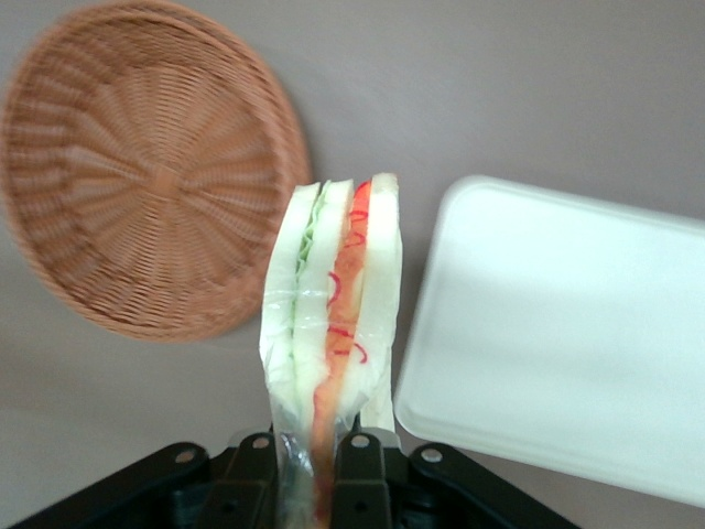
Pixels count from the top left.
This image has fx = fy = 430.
- Quick one: depth of the spot at pixel (380, 366)? [millimeters] No need to be exact.
- 135 mm
- How far from the spot at pixel (207, 465) is the spot at pixel (522, 446)? [millimeters] No need to be exact.
- 410 mm
- Of the two, the spot at pixel (302, 89) and the spot at pixel (207, 465), which is closest to the camera?
- The spot at pixel (207, 465)
